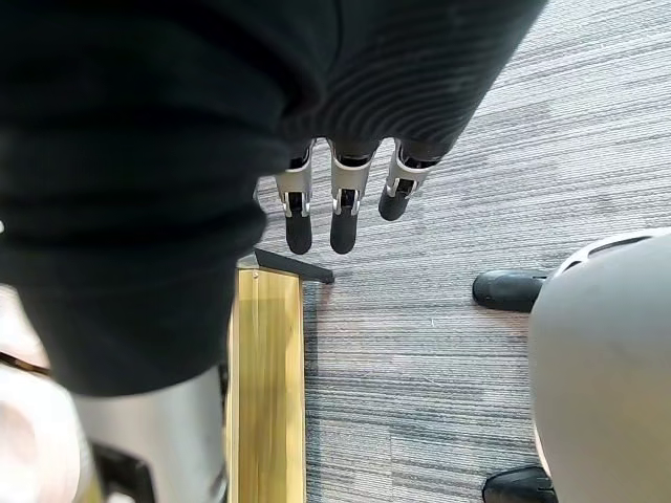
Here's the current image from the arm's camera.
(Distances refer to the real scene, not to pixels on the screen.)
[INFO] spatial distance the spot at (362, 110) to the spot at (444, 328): 54.0 cm
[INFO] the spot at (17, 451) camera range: 21.2 cm
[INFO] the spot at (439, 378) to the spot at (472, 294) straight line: 15.3 cm
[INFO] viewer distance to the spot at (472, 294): 53.3 cm
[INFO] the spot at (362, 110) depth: 6.6 cm
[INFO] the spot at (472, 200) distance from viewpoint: 54.9 cm
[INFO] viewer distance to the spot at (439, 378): 54.1 cm
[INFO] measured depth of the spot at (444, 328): 54.7 cm
